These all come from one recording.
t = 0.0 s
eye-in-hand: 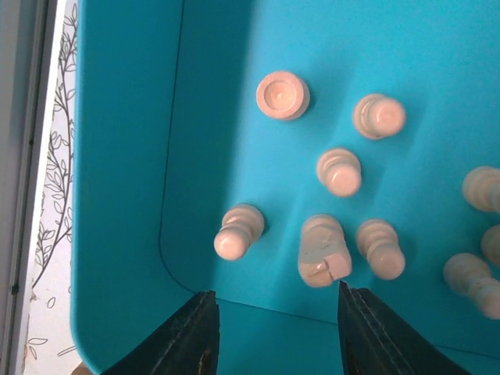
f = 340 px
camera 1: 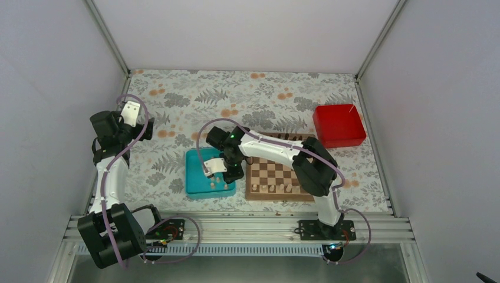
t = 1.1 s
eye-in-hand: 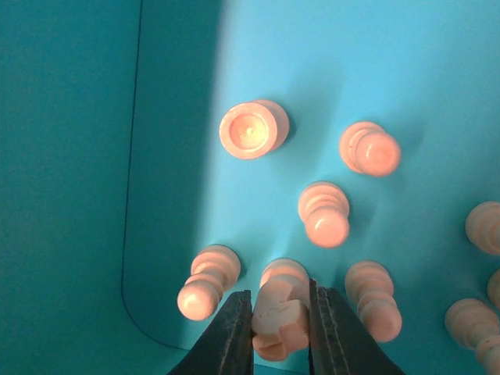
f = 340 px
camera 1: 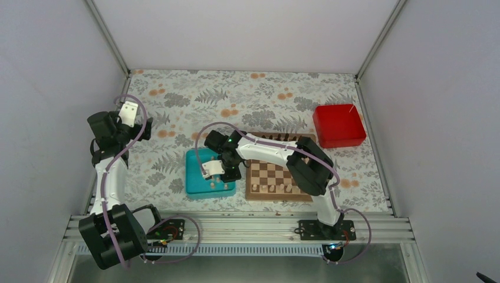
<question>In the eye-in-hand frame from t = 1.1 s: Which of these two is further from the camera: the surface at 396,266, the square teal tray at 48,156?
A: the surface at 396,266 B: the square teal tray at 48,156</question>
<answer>A</answer>
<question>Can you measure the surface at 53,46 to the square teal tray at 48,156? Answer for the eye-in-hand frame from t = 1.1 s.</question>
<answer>2.3 cm</answer>
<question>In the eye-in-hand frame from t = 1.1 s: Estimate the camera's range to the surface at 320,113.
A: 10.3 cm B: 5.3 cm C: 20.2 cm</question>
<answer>A</answer>
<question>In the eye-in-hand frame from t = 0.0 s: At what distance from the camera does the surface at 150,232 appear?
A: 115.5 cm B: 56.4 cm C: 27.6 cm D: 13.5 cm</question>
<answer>D</answer>
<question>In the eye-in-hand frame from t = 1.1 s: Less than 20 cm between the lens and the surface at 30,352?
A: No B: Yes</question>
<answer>B</answer>
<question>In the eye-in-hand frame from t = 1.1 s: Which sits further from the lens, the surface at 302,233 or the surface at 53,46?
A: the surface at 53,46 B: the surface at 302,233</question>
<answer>B</answer>
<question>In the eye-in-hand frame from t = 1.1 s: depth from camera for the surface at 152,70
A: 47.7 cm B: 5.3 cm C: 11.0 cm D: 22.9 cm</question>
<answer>C</answer>
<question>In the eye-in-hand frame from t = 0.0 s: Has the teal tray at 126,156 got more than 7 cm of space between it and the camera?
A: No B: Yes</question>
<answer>B</answer>
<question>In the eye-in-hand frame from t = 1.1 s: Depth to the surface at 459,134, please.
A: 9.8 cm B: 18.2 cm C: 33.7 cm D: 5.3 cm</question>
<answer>A</answer>
